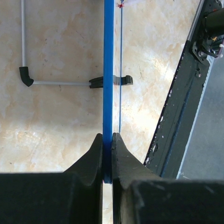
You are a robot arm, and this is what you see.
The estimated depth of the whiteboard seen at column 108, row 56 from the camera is 12.2 cm.
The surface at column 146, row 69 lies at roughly 40.4 cm from the camera.
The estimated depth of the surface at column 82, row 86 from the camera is 31.2 cm.
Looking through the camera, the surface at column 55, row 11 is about 27.9 cm away.
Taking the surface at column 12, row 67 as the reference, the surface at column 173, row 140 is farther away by 22.1 cm.
